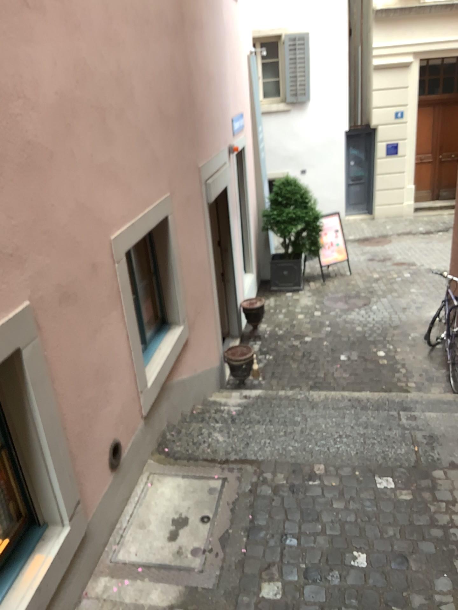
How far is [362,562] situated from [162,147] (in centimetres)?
301

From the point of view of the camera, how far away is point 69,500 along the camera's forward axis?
7.77 feet

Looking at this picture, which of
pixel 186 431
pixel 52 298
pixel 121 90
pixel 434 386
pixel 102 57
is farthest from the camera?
pixel 434 386

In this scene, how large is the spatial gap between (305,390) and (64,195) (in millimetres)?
3263

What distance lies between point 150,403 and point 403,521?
1846mm

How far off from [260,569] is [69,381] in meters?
1.33

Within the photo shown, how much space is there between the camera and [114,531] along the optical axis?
286 cm

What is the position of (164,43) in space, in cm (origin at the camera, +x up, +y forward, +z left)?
(200, 402, 50)

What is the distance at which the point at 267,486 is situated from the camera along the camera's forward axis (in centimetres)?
310

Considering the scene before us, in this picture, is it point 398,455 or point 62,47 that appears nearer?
point 62,47

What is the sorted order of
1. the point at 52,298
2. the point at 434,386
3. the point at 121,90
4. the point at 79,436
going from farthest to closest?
1. the point at 434,386
2. the point at 121,90
3. the point at 79,436
4. the point at 52,298

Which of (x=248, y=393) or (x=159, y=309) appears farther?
(x=248, y=393)

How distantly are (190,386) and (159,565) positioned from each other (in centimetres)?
212

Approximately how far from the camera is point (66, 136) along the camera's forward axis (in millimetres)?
2406

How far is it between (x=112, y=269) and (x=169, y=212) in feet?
3.67

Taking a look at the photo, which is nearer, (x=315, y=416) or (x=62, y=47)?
(x=62, y=47)

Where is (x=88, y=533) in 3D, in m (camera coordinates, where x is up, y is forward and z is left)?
(-1.16, 2.53, 0.69)

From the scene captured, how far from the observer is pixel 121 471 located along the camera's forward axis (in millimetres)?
3070

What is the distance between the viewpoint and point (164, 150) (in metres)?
3.93

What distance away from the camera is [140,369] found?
3357 millimetres

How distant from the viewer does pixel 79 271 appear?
2527 mm

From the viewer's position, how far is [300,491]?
303 cm

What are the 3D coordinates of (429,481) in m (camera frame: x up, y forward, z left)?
(-1.08, 3.02, -1.19)
